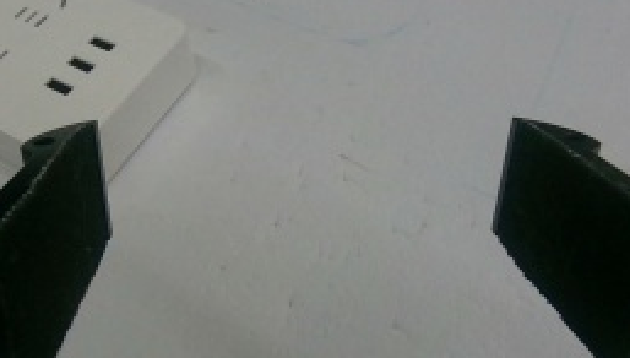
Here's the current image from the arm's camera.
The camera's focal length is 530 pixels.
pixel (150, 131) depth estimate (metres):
0.24
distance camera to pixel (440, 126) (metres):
0.25
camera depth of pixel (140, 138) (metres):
0.23
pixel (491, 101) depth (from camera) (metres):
0.26
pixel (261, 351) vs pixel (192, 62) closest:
pixel (261, 351)
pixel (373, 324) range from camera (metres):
0.19
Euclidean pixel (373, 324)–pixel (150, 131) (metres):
0.13
